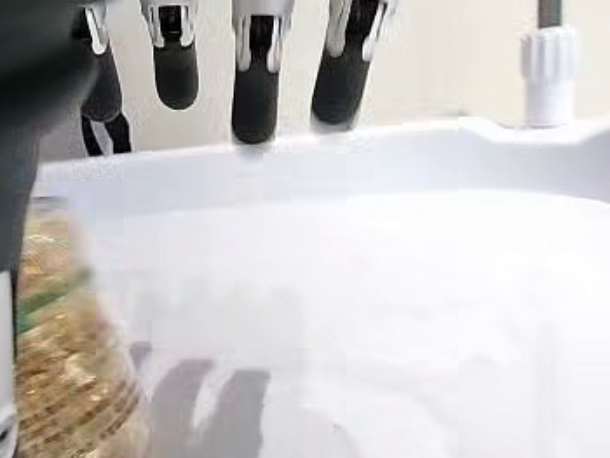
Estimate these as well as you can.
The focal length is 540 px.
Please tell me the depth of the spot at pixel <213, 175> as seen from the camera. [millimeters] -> Its depth is about 373 millimeters.
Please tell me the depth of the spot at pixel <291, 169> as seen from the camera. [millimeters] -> Its depth is about 377 millimeters.
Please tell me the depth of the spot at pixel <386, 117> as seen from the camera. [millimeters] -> Its depth is about 611 millimeters.
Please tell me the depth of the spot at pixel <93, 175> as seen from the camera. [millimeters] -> Its depth is about 363 millimeters.
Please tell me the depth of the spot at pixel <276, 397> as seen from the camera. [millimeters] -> Its depth is about 184 millimeters.
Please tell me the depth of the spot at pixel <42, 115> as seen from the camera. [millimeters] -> Its depth is about 51 millimeters.
